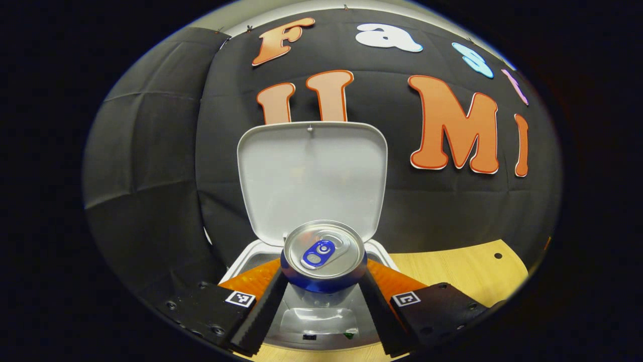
The blue pop can at x=324, y=251 lies at roughly 9.9 cm from the camera.
From the viewpoint of this photo, the white bin at x=240, y=265 is 20.4 cm away.
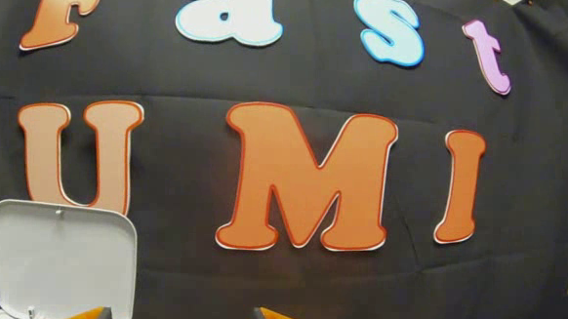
Point x=375, y=253 lies at roughly 68.2 cm from the camera.
From the viewpoint of this photo, point x=373, y=229 is 67.3 cm away.
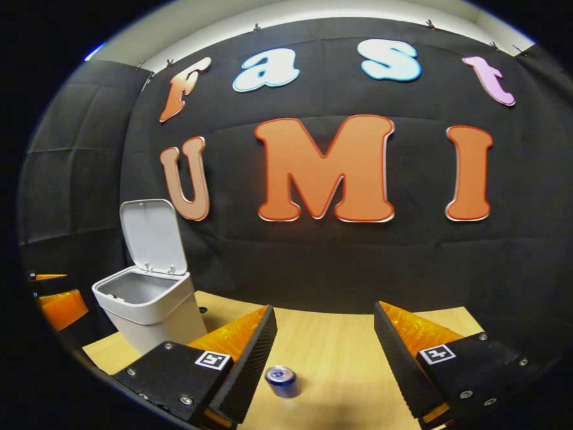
The desktop at x=328, y=347 lies at roughly 43.8 cm from the camera.
From the viewpoint of this photo, point x=480, y=197 is 36.4 cm away.
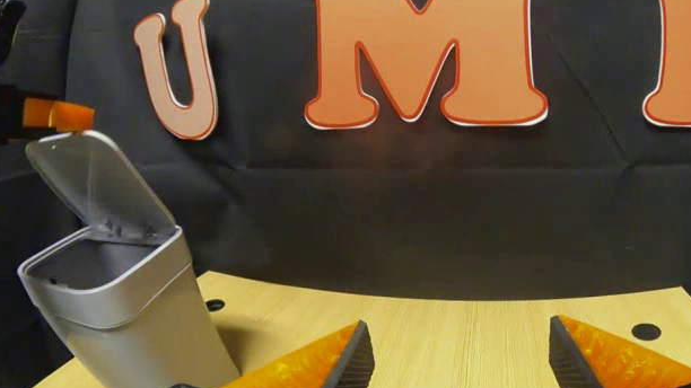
Point x=568, y=213 lies at roughly 47.5 cm from the camera.
From the viewpoint of this photo, point x=539, y=334 is 48.2 cm away.
